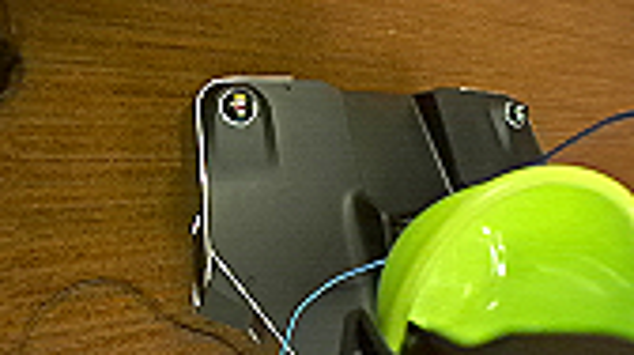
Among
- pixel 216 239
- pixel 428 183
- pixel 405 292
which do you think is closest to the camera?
pixel 405 292

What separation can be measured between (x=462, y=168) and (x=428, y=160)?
5.9 cm

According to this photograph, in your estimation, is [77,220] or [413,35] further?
[413,35]

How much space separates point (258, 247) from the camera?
440 millimetres

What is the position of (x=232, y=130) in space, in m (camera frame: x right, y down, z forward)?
(-0.119, -0.067, 0.484)

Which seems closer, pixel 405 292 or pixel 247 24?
pixel 405 292

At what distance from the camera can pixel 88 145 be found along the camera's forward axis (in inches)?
25.93

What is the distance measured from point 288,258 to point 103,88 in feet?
1.788

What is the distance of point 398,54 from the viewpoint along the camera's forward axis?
83.5cm

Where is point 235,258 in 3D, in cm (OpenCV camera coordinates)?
(-10.1, 10.1, 42.7)

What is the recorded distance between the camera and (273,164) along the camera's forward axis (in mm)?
485

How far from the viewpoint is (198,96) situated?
0.486 meters

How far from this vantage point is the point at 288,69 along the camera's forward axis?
0.779 metres

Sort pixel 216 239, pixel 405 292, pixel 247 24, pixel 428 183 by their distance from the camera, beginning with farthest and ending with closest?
1. pixel 247 24
2. pixel 428 183
3. pixel 216 239
4. pixel 405 292

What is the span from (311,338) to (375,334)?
0.325m

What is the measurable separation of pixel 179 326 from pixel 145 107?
423mm

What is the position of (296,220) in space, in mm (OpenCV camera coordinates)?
(-28, 59, 465)

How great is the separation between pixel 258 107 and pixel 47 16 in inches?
20.22

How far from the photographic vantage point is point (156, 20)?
0.736 metres

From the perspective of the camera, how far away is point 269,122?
1.661 feet

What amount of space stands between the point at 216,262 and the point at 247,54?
0.508m

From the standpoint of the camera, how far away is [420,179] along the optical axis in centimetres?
60.6

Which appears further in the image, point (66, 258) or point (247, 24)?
point (247, 24)
